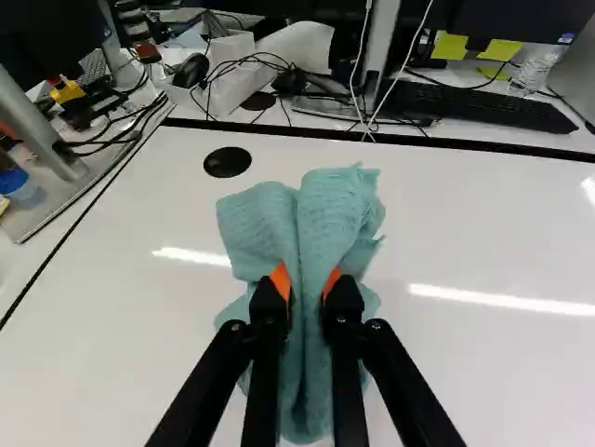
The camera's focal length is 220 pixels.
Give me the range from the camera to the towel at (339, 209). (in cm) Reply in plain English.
Somewhere near 16.2 cm.

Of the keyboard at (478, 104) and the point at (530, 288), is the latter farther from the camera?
No

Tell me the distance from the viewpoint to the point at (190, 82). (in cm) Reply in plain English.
That's 48.4 cm.

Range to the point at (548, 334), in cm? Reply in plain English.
It's about 24.9 cm away.

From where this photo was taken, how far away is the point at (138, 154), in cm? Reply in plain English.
I'd say 41.7 cm.

